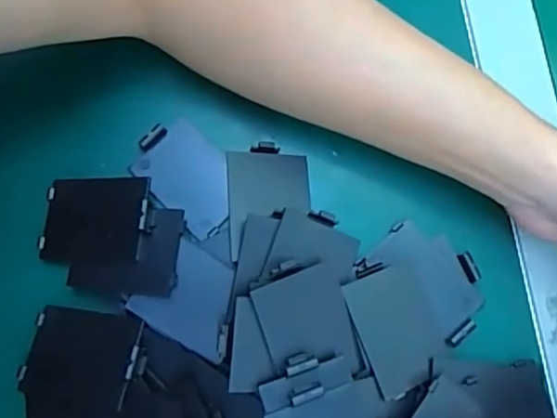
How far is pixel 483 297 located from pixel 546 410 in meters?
0.064

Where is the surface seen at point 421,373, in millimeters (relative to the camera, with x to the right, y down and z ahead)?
(73, 84, 295)

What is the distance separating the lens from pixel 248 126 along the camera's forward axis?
0.327m

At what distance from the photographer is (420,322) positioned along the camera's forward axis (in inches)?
12.05

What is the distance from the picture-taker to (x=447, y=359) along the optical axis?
0.974ft

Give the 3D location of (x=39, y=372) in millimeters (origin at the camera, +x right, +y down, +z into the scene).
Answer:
(-122, 83, 292)

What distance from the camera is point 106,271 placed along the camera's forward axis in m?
0.297

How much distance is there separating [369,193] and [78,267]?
0.162 meters

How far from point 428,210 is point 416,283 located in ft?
0.133

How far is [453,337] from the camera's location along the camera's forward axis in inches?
11.88

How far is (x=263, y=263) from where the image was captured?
0.287 meters

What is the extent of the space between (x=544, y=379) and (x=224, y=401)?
166mm

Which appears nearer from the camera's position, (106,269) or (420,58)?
(420,58)

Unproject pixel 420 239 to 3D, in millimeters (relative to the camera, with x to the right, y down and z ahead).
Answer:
(77, 16, 315)

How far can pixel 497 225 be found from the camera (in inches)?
12.53

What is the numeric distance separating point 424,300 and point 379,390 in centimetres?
5.4

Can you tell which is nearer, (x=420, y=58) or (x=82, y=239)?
(x=420, y=58)

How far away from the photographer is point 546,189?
0.883 ft

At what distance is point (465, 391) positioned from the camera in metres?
0.294

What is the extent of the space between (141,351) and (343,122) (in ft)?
0.505
